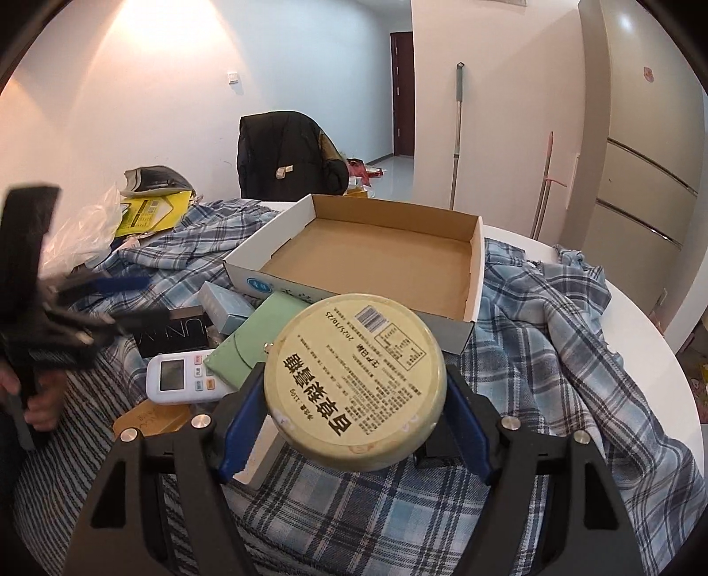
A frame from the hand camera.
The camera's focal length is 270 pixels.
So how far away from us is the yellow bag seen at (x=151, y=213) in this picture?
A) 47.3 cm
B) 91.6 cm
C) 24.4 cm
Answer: A)
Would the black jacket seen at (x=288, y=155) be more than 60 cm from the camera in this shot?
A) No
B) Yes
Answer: B)
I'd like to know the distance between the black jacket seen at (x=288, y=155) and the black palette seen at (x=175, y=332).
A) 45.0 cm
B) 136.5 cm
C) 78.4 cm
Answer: B)
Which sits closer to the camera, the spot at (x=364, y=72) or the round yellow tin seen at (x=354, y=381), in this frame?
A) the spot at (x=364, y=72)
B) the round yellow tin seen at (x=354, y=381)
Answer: B)
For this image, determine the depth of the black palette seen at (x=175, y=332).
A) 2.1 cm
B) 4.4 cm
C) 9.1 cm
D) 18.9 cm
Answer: D)
